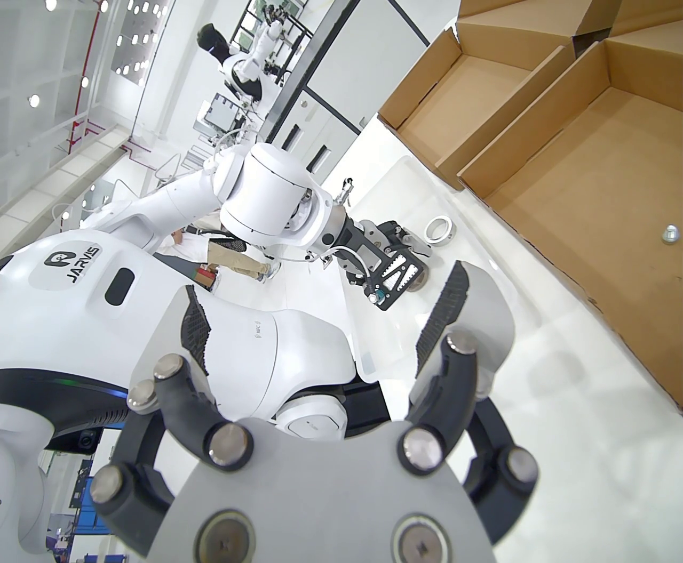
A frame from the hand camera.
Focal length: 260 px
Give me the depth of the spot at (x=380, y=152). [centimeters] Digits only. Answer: 63.9
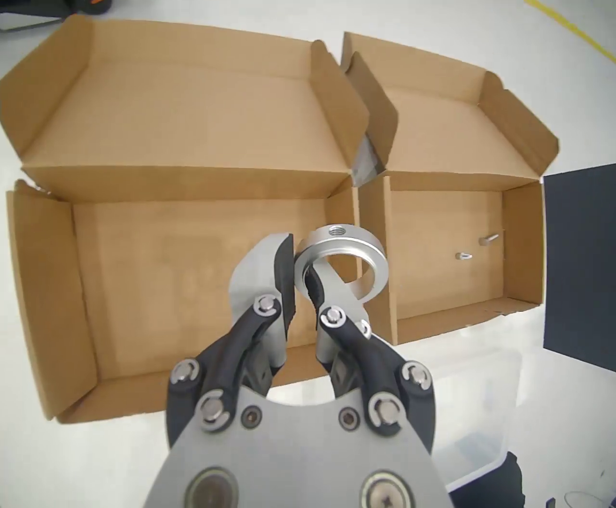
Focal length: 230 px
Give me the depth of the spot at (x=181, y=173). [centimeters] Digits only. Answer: 22.3
